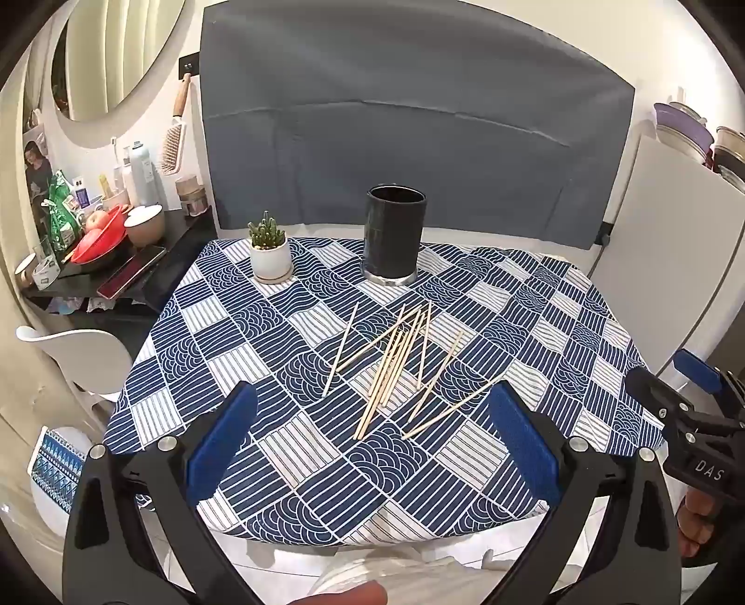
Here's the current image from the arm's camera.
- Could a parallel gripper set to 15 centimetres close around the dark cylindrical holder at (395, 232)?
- yes
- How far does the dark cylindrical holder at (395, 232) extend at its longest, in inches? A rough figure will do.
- 8 inches
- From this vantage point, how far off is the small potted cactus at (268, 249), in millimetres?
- 483 millimetres
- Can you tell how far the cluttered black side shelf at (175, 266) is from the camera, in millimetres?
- 497 millimetres
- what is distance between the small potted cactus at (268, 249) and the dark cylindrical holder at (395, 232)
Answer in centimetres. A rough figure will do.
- 22 centimetres
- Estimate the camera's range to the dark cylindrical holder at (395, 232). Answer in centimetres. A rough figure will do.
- 47 centimetres
